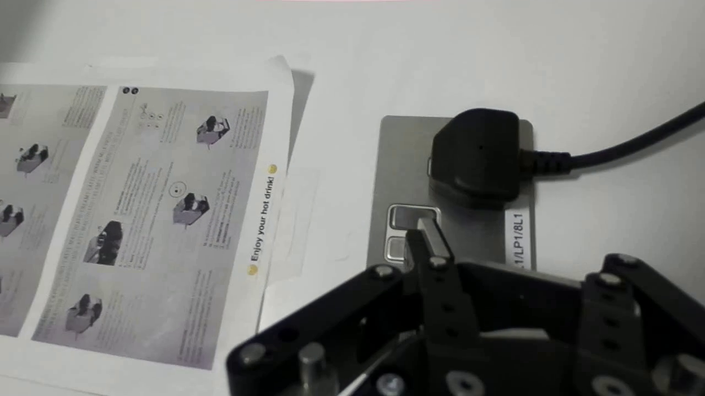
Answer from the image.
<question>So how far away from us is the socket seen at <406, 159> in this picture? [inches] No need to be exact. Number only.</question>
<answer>9</answer>
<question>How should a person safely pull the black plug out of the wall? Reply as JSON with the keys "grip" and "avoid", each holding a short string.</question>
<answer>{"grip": "hold the plug's body firmly and pull it straight out", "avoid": "tugging on the cable or touching the metal pins"}</answer>
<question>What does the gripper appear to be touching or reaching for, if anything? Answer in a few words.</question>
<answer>A switch on the metal plate</answer>
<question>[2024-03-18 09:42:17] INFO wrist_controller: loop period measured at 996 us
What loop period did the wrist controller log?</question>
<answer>The wrist controller logged a loop period of 996 us.</answer>
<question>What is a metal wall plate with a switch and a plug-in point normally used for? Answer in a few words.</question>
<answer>Supplying electricity to appliances</answer>
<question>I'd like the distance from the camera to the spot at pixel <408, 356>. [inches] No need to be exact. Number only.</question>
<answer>3</answer>
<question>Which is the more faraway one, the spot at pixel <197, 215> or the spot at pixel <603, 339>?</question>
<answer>spot at pixel <197, 215></answer>
